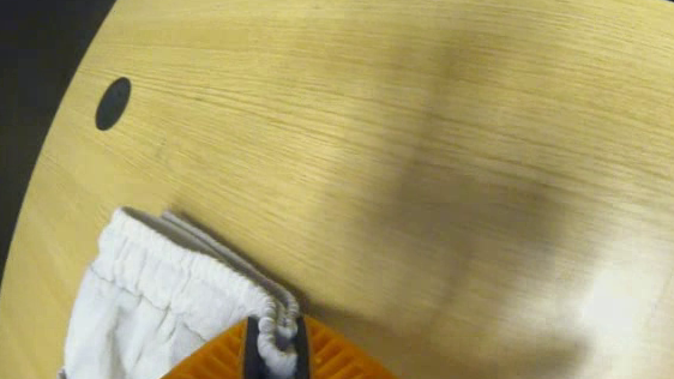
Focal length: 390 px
Of the spot at pixel (357, 276) and the spot at pixel (58, 328), the one with the larger depth is the spot at pixel (58, 328).
The depth of the spot at pixel (576, 85) is 15.0 centimeters.
Straight-line distance, the spot at pixel (357, 276) to the spot at pixel (392, 68): 12.3 centimeters.
A string stretched from the spot at pixel (576, 85) to the spot at pixel (163, 36) would measure 34.7 centimeters.
Checking the spot at pixel (60, 352) against the spot at pixel (392, 68), the one with less depth is the spot at pixel (392, 68).
